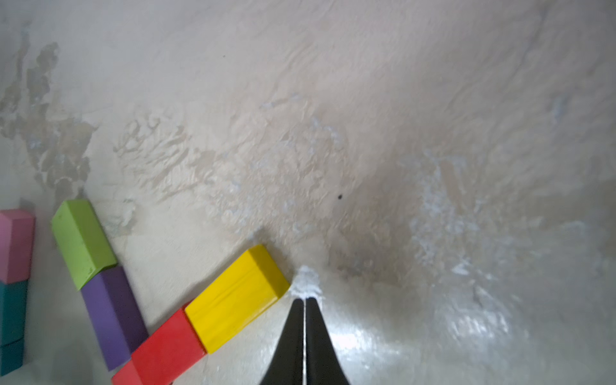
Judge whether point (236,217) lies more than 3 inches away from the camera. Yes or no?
Yes.
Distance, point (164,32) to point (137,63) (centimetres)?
3.2
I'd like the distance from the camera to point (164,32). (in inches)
5.9
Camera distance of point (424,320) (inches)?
3.9
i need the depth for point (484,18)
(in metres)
0.091
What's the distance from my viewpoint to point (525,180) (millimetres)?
87
